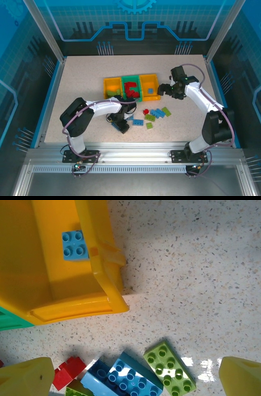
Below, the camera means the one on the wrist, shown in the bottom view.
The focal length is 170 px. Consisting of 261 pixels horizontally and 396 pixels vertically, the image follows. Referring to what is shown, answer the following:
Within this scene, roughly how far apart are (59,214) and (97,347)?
176 millimetres

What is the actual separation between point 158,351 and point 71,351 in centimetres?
12.6

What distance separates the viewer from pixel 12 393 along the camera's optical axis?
0.064m

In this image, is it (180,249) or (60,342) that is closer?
(180,249)

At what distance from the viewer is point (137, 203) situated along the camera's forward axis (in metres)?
0.194

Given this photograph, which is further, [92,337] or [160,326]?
[92,337]

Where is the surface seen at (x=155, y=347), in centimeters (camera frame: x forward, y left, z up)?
(20.0, -2.9, -5.9)

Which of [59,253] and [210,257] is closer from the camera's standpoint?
[210,257]

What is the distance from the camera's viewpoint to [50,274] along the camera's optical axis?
0.754 feet

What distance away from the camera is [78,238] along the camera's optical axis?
19.4 cm

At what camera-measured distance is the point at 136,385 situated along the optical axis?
200 mm

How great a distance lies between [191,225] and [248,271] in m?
0.074

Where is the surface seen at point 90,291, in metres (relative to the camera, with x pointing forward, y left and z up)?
(0.219, 0.051, 0.008)

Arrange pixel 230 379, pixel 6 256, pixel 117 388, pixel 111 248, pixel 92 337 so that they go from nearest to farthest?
pixel 230 379, pixel 111 248, pixel 6 256, pixel 117 388, pixel 92 337

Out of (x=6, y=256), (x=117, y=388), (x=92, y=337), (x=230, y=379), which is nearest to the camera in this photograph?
(x=230, y=379)

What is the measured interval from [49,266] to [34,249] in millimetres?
26

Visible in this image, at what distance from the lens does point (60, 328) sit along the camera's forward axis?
0.795 feet

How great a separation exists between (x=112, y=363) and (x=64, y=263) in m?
0.145

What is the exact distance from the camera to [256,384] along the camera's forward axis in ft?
0.214

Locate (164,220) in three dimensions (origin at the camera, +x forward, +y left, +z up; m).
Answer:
(0.188, -0.037, 0.085)

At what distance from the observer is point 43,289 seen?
0.218 meters

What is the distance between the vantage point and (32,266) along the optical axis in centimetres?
20.7

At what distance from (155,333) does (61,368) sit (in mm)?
127
